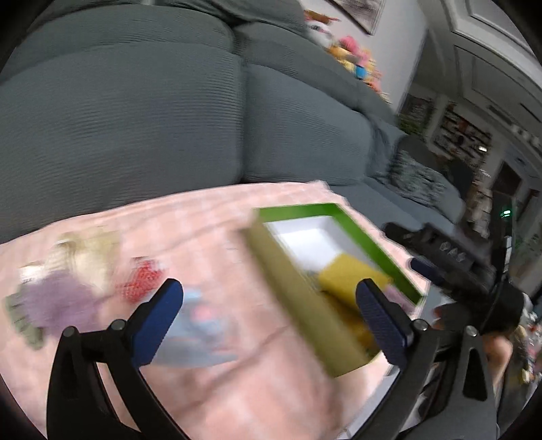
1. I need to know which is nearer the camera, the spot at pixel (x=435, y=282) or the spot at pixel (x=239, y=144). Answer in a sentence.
Between the spot at pixel (x=435, y=282) and the spot at pixel (x=239, y=144), the one closer to the camera is the spot at pixel (x=435, y=282).
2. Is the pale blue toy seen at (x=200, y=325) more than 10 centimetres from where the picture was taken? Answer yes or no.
yes
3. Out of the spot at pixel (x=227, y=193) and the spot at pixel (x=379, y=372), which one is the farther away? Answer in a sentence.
Looking at the spot at pixel (x=227, y=193) and the spot at pixel (x=379, y=372), the one further back is the spot at pixel (x=227, y=193).
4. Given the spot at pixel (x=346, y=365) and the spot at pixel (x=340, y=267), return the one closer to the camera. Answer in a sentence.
Between the spot at pixel (x=346, y=365) and the spot at pixel (x=340, y=267), the lens is nearest to the spot at pixel (x=346, y=365).
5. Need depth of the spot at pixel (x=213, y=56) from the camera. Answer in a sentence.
The spot at pixel (x=213, y=56) lies at roughly 32.5 centimetres from the camera.
